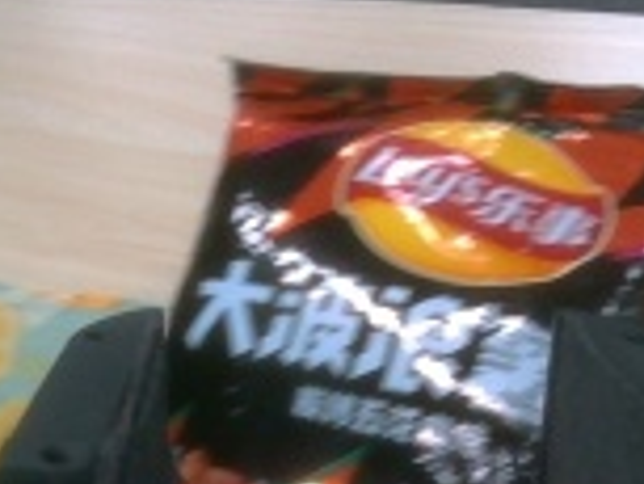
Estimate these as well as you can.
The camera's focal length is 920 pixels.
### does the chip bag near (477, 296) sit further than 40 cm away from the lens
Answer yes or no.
No

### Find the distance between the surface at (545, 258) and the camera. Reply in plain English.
The surface at (545, 258) appears at a camera distance of 20.3 cm.

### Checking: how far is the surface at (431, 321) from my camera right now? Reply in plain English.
From the lens, the surface at (431, 321) is about 19.8 cm away.

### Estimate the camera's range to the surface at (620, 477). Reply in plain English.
In camera coordinates, the surface at (620, 477) has a depth of 8.7 cm.

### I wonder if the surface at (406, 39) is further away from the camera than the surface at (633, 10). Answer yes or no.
No

